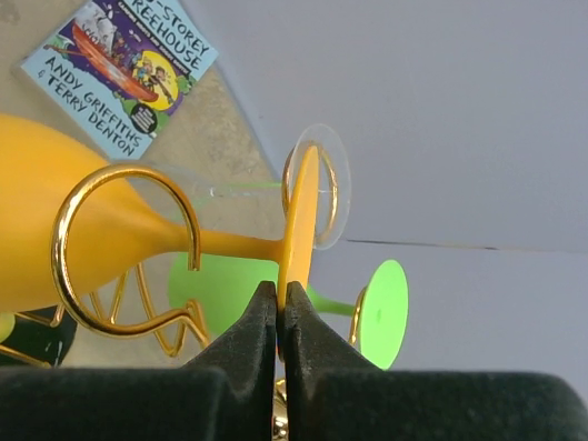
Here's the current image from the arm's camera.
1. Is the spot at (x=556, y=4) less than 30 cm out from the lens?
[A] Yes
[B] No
[B] No
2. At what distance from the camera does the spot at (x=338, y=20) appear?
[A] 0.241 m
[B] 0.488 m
[B] 0.488 m
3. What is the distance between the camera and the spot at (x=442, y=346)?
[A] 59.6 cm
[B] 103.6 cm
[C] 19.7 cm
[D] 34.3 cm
[A] 59.6 cm
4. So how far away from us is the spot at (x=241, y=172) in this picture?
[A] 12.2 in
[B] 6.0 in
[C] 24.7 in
[C] 24.7 in
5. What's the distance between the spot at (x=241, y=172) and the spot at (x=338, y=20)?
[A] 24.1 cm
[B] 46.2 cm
[A] 24.1 cm
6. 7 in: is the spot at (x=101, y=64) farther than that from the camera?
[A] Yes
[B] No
[A] Yes
